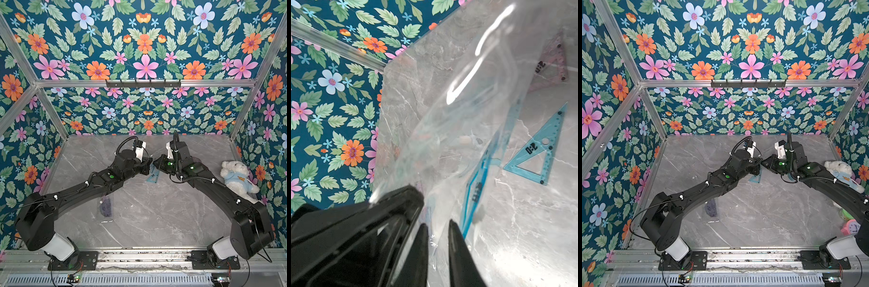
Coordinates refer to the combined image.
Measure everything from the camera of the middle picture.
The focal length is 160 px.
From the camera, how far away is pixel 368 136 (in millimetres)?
737

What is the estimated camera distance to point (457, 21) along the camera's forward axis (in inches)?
15.88

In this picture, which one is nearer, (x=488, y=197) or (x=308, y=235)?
(x=308, y=235)

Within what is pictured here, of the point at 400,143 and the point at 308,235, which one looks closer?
the point at 308,235

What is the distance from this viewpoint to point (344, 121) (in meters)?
0.671

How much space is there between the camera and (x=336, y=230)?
87mm

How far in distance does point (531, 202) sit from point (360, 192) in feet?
2.233

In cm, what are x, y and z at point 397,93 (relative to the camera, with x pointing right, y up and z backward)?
(-13.5, 17.4, -59.4)

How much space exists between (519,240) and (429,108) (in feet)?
1.112

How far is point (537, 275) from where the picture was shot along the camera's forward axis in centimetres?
23.6

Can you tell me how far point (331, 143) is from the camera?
0.641 meters

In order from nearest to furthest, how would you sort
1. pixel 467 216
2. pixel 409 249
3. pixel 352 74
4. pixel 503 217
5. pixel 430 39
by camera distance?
1. pixel 409 249
2. pixel 503 217
3. pixel 467 216
4. pixel 430 39
5. pixel 352 74

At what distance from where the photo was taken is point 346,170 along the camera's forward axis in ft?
2.228

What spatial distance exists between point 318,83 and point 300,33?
0.157 meters

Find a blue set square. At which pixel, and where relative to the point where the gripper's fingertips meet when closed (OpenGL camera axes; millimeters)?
(540,154), offset (161, 33, -151)

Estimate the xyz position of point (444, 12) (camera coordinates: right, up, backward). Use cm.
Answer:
(2.8, 34.9, -44.9)

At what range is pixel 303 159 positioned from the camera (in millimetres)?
582

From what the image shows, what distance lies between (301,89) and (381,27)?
1.169 feet
